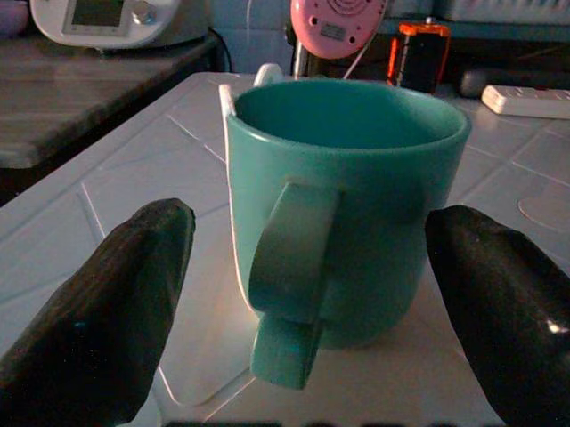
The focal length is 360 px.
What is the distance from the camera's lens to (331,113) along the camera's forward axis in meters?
0.163

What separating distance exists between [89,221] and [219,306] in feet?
0.365

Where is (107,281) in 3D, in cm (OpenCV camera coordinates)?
(-3.0, 1.3, 6.3)

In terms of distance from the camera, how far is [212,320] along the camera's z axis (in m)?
0.157

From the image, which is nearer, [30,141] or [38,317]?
[38,317]

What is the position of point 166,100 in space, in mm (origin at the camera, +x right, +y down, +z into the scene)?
(-142, -132, 438)

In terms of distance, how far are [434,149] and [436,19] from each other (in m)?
0.530

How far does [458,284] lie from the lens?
81 millimetres

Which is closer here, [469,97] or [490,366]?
[490,366]

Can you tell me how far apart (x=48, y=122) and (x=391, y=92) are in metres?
0.347

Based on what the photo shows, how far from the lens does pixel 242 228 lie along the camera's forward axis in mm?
122

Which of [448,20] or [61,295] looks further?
[448,20]

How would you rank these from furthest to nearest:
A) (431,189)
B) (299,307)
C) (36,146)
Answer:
(36,146) > (431,189) > (299,307)

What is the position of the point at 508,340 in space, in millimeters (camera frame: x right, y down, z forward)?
(41, 24, 65)

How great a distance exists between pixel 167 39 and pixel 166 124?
36.0cm

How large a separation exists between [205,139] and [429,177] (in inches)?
10.65

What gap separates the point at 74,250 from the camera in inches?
7.73

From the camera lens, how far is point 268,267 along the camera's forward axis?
0.077m

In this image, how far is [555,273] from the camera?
2.50 inches

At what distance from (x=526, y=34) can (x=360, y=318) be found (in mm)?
561

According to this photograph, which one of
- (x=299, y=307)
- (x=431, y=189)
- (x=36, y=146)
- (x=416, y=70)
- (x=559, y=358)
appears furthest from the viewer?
(x=416, y=70)

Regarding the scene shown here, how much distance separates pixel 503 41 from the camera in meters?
0.509

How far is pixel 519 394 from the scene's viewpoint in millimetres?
63
